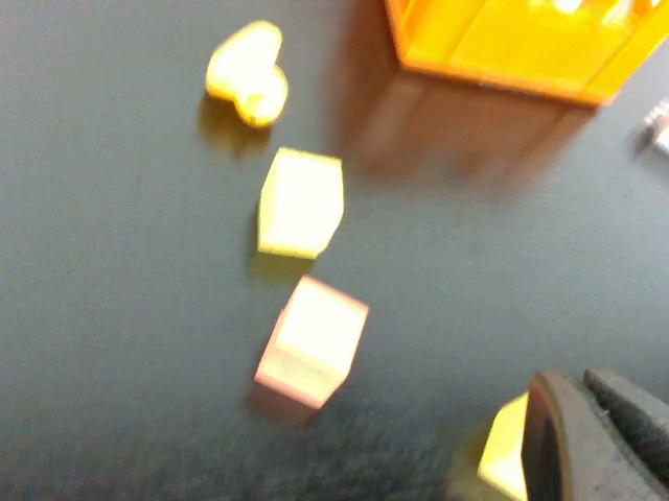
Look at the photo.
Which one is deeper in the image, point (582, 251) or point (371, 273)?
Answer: Point (582, 251) is farther.
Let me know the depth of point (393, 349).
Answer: I'd estimate 350 mm.
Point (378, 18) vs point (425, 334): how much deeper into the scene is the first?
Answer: About 152 mm further away.
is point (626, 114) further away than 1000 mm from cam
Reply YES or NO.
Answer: NO
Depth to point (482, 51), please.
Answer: Its depth is about 484 mm.
